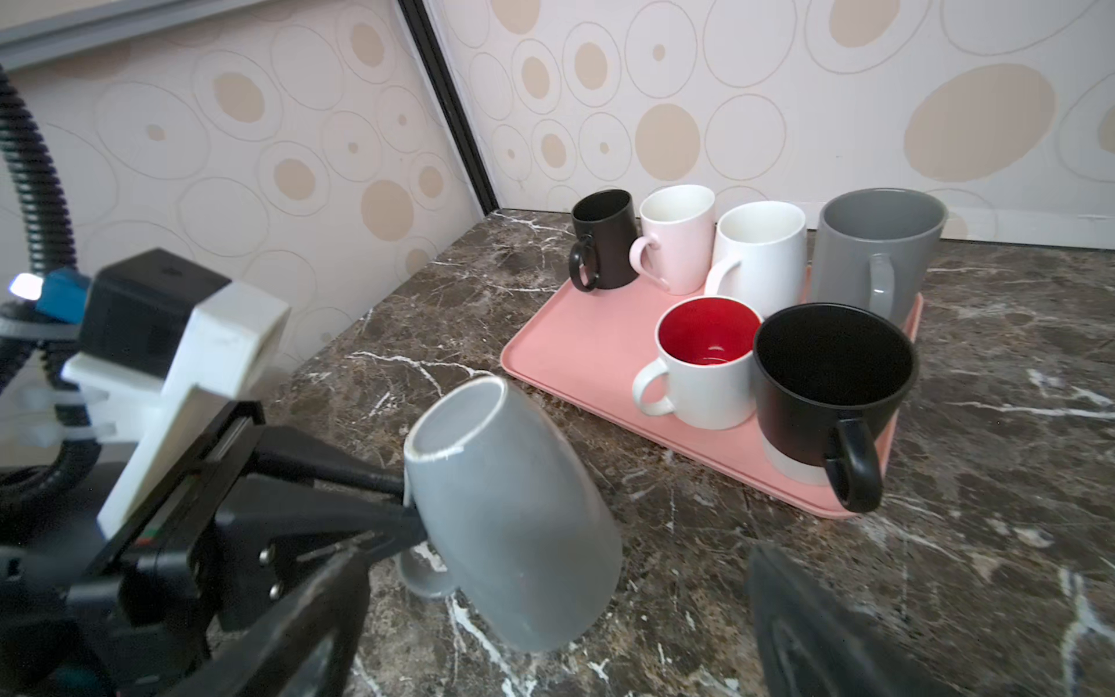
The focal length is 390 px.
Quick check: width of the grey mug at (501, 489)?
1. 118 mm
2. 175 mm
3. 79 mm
1
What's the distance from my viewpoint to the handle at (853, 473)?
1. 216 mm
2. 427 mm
1
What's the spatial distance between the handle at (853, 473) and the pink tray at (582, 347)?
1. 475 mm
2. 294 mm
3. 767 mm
2
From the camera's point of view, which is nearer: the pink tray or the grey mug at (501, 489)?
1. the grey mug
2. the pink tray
1
